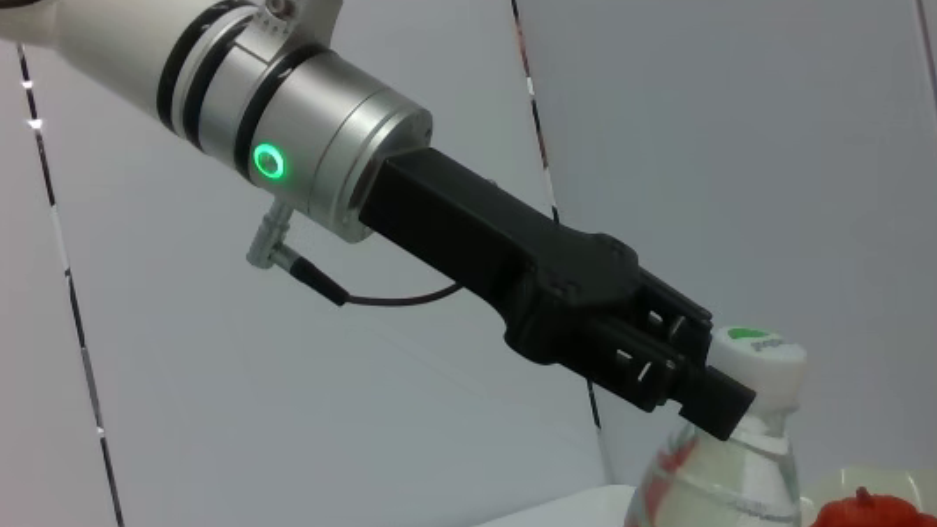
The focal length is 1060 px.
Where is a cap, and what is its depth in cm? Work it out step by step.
Location: (767, 364)
Endpoints: (709, 358), (801, 381)
Apparent size = √((801 - 709)² + (381 - 358)²) = 95 px
Real size ≈ 3.3 cm
Distance = focal length × real size / apparent size = 1060 × 3.3 / 95 = 36.8 cm
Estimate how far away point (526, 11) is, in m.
0.928
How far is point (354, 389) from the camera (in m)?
0.873
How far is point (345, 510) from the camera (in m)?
0.867
